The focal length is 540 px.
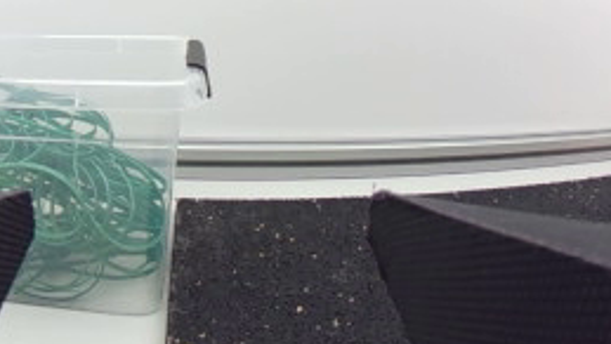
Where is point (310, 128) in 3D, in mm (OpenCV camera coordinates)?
(6, -54, 662)

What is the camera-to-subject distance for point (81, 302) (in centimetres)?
35.2

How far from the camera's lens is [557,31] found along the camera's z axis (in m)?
0.688

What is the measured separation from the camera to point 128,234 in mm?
331

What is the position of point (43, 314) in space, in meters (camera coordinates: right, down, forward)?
(-0.179, 0.110, 0.341)

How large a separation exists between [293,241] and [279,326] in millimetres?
121

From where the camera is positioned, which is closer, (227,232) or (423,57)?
(227,232)

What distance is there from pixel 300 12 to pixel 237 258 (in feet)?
1.029

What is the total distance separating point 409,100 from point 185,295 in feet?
1.354

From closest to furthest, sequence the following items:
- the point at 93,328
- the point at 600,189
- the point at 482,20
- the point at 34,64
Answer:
the point at 93,328, the point at 34,64, the point at 600,189, the point at 482,20

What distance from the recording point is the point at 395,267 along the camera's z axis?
9.0 cm

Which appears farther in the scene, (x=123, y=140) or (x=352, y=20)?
(x=352, y=20)

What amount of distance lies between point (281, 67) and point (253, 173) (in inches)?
5.11

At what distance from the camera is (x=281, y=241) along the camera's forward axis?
463 mm

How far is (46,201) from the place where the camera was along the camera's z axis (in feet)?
1.009

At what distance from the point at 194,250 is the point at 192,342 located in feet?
0.386

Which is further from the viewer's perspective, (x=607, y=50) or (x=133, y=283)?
(x=607, y=50)

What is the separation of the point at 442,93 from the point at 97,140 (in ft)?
1.631

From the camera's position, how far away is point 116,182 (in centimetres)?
31.1

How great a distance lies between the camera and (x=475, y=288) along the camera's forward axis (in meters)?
0.069

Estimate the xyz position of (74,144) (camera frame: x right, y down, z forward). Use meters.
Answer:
(-0.134, -0.013, 0.292)

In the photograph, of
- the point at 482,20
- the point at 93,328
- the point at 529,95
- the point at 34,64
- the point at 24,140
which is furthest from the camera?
the point at 529,95

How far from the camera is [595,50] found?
714 millimetres
